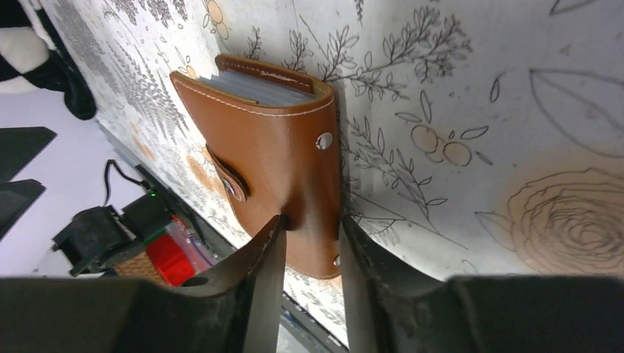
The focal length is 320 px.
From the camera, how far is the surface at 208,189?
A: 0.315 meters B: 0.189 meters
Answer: A
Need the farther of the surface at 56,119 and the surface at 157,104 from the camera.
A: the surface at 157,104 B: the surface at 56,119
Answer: B
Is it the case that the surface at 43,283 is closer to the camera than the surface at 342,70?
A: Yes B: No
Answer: A
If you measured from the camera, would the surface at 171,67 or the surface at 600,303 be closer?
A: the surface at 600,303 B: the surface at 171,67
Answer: A
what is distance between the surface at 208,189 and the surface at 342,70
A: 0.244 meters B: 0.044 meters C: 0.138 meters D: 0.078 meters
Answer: A
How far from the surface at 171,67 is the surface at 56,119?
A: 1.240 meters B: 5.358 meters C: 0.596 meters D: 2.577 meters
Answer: C
